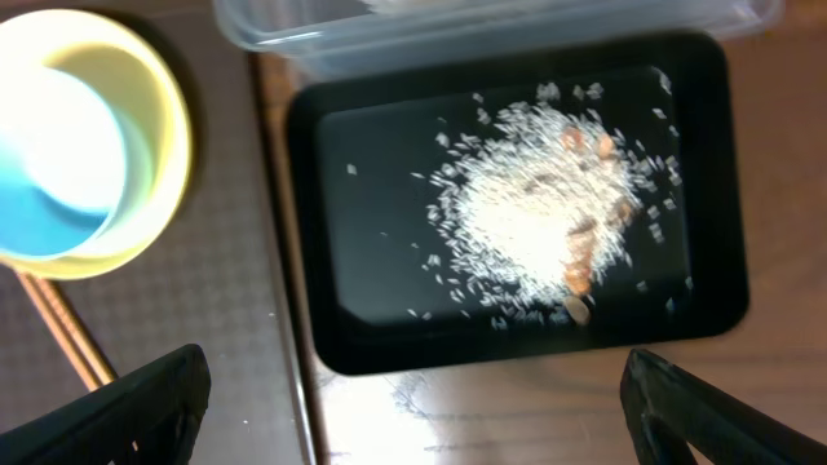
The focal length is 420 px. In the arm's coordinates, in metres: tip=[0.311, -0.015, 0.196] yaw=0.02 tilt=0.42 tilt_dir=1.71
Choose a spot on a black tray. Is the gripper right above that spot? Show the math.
Black tray: at (337, 297)
Where the gripper would land: (426, 276)
Offset right in the image ≈ -0.064 m
Offset up in the image ≈ -0.016 m
Image right, in the arm's axes = (cos(yaw), sin(yaw)) = (cos(0.02), sin(0.02)) = (1.000, 0.020)
Image up, in the arm's axes = (-sin(yaw), cos(yaw)) = (-0.020, 1.000)
Move = offset right × image right + offset up × image up = -0.064 × (1.000, 0.020) + (-0.016) × (-0.020, 1.000) = (-0.064, -0.017) m
New position = tip + move = (0.311, -0.015) + (-0.064, -0.017) = (0.247, -0.032) m
Distance to move = √((-0.064)² + (-0.017)²) = 0.066 m
Lined up (within 0.02 m)? 0.066 ≥ 0.02, so no
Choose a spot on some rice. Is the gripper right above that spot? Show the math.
Rice: at (530, 213)
Where the gripper would land: (426, 276)
Offset right in the image ≈ 0.072 m
Offset up in the image ≈ 0.046 m
Image right, in the arm's axes = (cos(yaw), sin(yaw)) = (cos(0.02), sin(0.02)) = (1.000, 0.020)
Image up, in the arm's axes = (-sin(yaw), cos(yaw)) = (-0.020, 1.000)
Move = offset right × image right + offset up × image up = 0.072 × (1.000, 0.020) + 0.046 × (-0.020, 1.000) = (0.071, 0.047) m
New position = tip + move = (0.311, -0.015) + (0.071, 0.047) = (0.382, 0.032) m
Distance to move = √(0.071² + 0.047²) = 0.085 m
Lined up (within 0.02 m)? 0.085 ≥ 0.02, so no
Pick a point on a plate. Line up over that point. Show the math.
Plate: at (162, 169)
Where the gripper would land: (426, 276)
Offset right in the image ≈ -0.194 m
Offset up in the image ≈ 0.077 m
Image right, in the arm's axes = (cos(yaw), sin(yaw)) = (cos(0.02), sin(0.02)) = (1.000, 0.020)
Image up, in the arm's axes = (-sin(yaw), cos(yaw)) = (-0.020, 1.000)
Move = offset right × image right + offset up × image up = -0.194 × (1.000, 0.020) + 0.077 × (-0.020, 1.000) = (-0.196, 0.073) m
New position = tip + move = (0.311, -0.015) + (-0.196, 0.073) = (0.115, 0.058) m
Distance to move = √((-0.196)² + 0.073²) = 0.209 m
Lined up before the move (within 0.02 m)? 0.209 ≥ 0.02, so no
